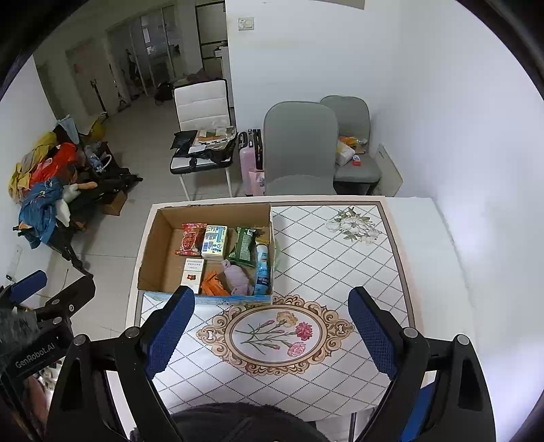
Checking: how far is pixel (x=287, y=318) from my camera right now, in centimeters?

49.9 cm.

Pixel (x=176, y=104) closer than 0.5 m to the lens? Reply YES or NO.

NO.

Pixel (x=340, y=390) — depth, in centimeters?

38.8 cm.

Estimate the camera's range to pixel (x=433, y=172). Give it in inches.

28.0 in.

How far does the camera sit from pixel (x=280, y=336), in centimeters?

47.4 cm.

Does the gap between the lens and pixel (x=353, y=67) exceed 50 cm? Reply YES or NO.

YES.

